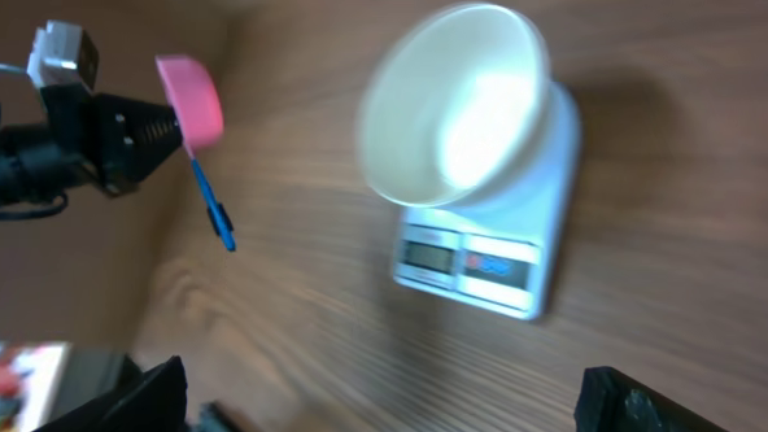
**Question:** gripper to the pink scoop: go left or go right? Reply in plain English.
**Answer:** Left, no doubt.

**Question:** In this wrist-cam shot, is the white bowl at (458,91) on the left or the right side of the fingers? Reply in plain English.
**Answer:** Hmm, right.

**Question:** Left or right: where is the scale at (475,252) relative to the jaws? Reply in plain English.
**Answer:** Looks like right.

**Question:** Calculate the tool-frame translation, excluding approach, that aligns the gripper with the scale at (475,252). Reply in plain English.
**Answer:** To line the gripper up with the scale at (475,252) in its own frame, it should move 7.5 centimeters to the right and 10.0 centimeters down.

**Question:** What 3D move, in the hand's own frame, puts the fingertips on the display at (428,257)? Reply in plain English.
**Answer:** In the end effector's own frame, reaching the display at (428,257) takes a move of 3.7 centimeters to the right, 12.1 centimeters down and 28.9 centimeters forward.

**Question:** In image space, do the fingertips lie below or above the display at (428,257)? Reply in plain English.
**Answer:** The fingertips appear below the display at (428,257) in the frame.

